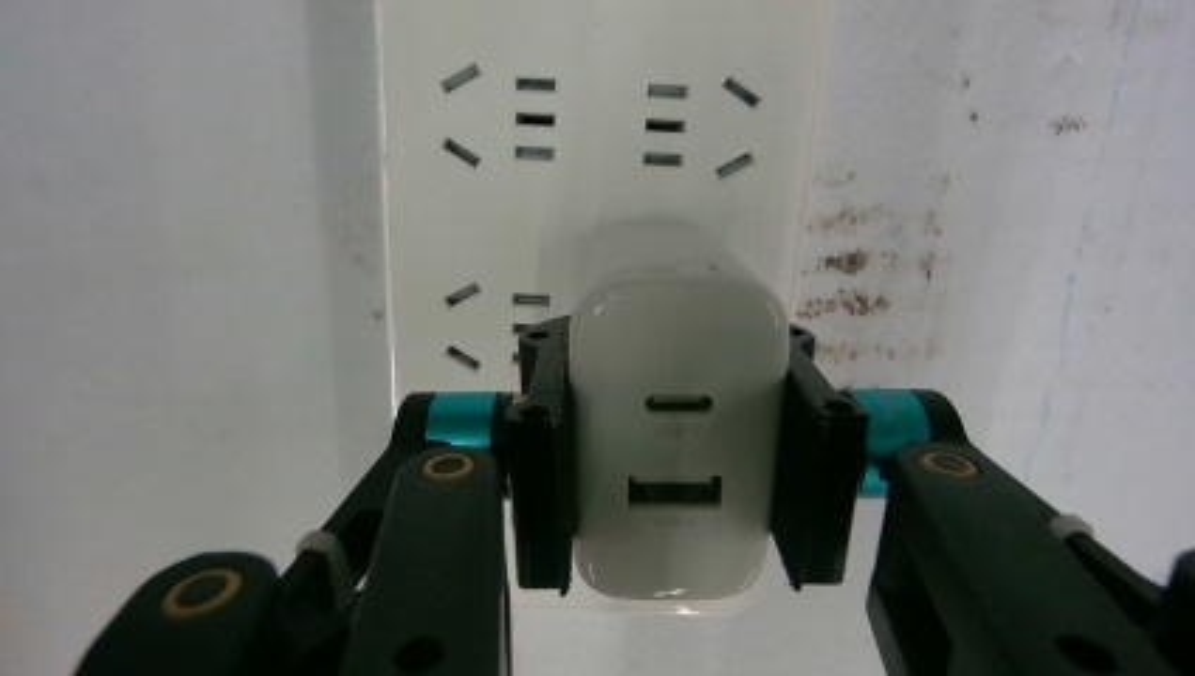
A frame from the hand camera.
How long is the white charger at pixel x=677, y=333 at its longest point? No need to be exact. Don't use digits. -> three inches
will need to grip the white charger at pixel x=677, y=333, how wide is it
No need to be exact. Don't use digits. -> one inch
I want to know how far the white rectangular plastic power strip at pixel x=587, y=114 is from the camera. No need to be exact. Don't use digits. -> five inches
